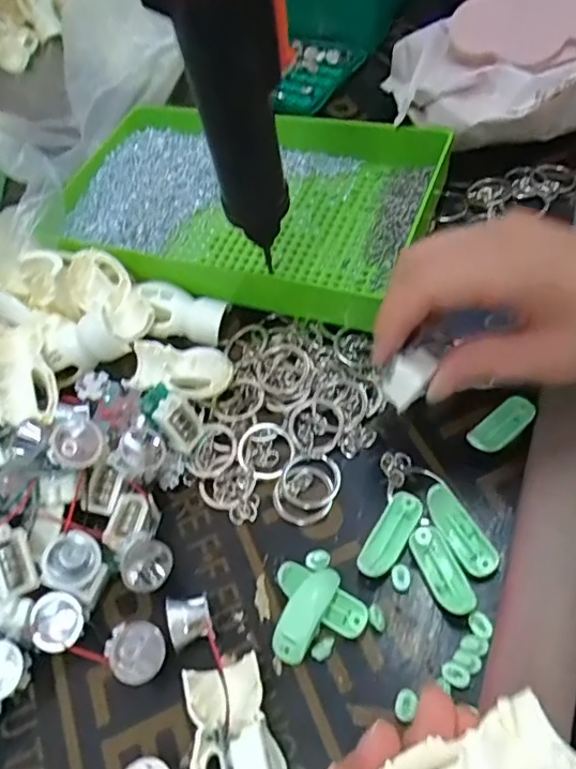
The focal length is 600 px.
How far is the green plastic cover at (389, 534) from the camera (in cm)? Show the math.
Edge pixels: (413, 494), (365, 577)
Physical size ~ 4.3 cm
Apparent size = sqrt((413 - 365)**2 + (577 - 494)**2) = 96 px
Depth = focal length * physical size / apparent size = 600 * 4.3 / 96 = 26.9 cm
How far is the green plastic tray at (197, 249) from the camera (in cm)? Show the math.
Edge pixels: (88, 161), (425, 232)
Physical size ~ 22.2 cm
Apparent size = sqrt((425 - 88)**2 + (232 - 161)**2) = 344 px
Depth = focal length * physical size / apparent size = 600 * 22.2 / 344 = 38.7 cm
